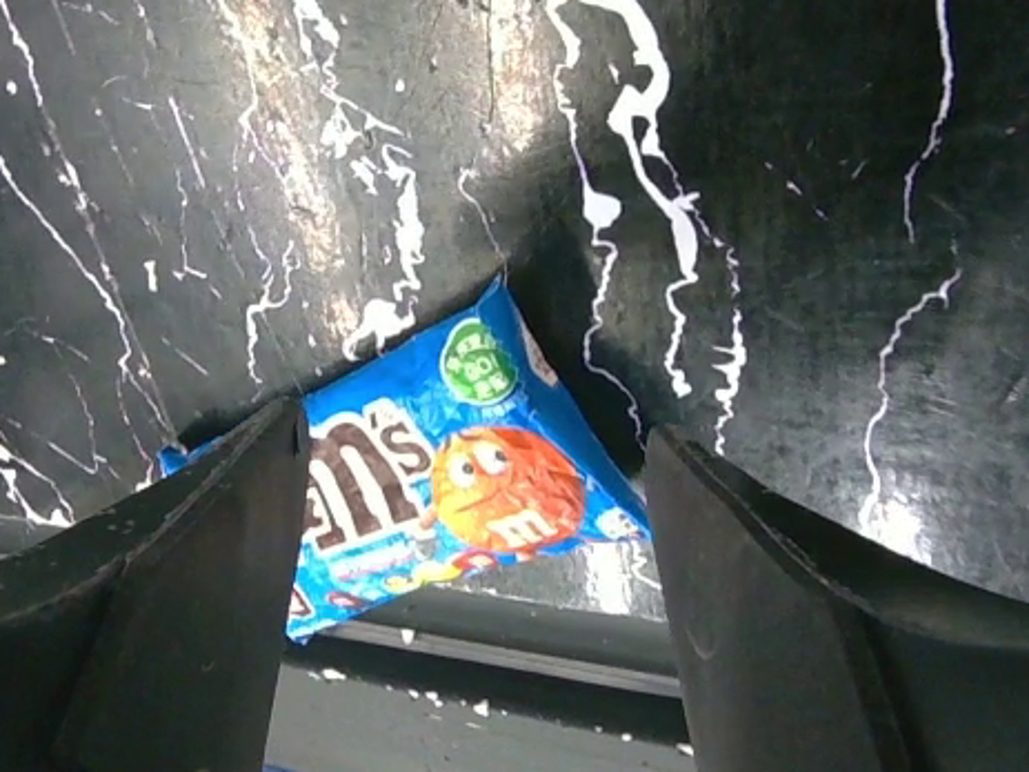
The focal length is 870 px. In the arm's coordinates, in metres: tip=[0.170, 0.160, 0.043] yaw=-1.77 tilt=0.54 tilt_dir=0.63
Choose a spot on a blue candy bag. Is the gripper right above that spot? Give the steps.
Blue candy bag: at (456, 461)
Where the gripper would land: (503, 391)
Gap right in the image ≈ -0.009 m
Gap up in the image ≈ -0.018 m
Image right, in the arm's axes = (cos(yaw), sin(yaw)) = (cos(-1.77), sin(-1.77)) = (-0.198, -0.980)
Image up, in the arm's axes = (-sin(yaw), cos(yaw)) = (0.980, -0.198)
Move = gap right × image right + gap up × image up = -0.009 × (-0.198, -0.980) + (-0.018) × (0.980, -0.198) = (-0.016, 0.012) m
Goal = tip + move = (0.170, 0.160) + (-0.016, 0.012) = (0.154, 0.172) m
Distance to move = √((-0.016)² + 0.012²) = 0.02000 m
Lined up (within 0.02 m)? 0.02000 ≥ 0.02, so no
